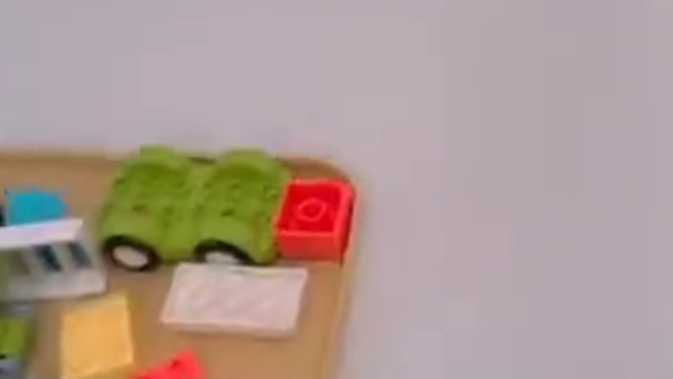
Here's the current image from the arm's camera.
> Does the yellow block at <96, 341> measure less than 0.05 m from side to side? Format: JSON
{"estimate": true}
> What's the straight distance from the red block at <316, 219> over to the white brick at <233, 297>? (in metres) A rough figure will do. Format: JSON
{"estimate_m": 0.05}
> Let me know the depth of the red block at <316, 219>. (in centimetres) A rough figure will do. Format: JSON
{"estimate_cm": 40}
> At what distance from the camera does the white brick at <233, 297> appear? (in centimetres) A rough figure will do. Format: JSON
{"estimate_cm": 39}
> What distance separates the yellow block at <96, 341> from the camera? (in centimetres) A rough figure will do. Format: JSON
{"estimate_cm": 37}
